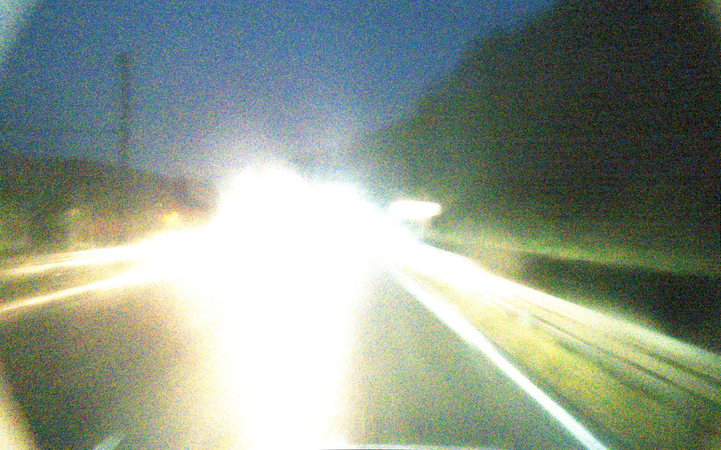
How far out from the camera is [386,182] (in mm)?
33506

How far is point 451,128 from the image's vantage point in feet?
108

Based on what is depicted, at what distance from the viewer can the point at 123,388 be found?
5.48 metres

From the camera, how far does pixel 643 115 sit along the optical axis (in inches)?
548

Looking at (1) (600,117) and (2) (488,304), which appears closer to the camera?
(2) (488,304)

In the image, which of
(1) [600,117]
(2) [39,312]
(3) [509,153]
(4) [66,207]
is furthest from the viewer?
(4) [66,207]

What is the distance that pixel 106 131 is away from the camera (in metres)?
28.4

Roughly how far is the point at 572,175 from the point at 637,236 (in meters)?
4.91

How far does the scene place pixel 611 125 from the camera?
52.4ft

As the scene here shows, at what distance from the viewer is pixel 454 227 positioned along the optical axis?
29.8 meters

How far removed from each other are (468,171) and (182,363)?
91.9 ft

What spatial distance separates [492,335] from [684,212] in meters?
5.82

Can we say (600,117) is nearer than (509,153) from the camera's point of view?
Yes

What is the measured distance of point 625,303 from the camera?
9.10 m

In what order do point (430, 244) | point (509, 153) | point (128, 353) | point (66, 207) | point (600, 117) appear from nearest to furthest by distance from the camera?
1. point (128, 353)
2. point (600, 117)
3. point (509, 153)
4. point (430, 244)
5. point (66, 207)

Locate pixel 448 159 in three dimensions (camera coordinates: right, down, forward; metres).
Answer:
(4.51, -3.21, 33.11)

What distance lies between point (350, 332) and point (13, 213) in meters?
68.4

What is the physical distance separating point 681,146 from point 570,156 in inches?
259

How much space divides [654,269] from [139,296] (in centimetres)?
967

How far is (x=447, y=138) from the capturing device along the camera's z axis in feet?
109

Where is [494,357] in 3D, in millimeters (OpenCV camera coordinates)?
(1496, 1519, 7066)

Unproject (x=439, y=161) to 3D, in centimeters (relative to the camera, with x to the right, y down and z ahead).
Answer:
(397, -313, 3319)

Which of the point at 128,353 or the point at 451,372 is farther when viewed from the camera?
the point at 128,353
